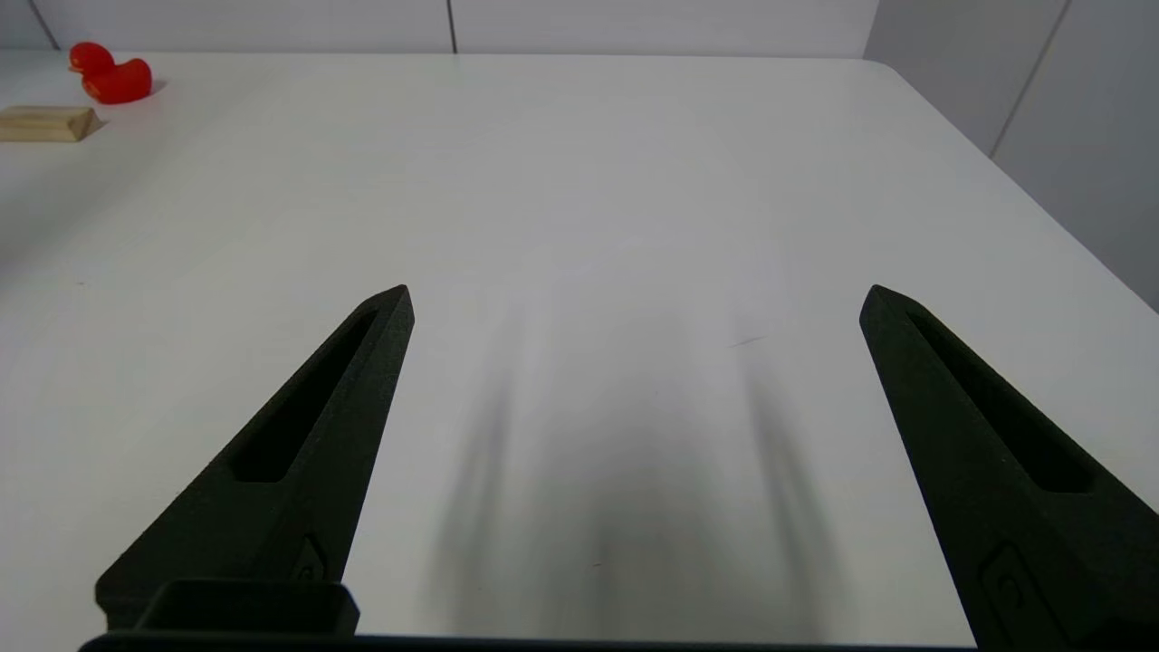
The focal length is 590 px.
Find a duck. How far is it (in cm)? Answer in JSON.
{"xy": [109, 75], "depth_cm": 44.5}
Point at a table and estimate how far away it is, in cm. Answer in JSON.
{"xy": [580, 180], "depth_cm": 38.9}
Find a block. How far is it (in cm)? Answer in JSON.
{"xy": [45, 122], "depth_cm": 40.7}
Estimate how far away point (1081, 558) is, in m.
0.075
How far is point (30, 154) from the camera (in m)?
0.399
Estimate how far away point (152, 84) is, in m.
0.487
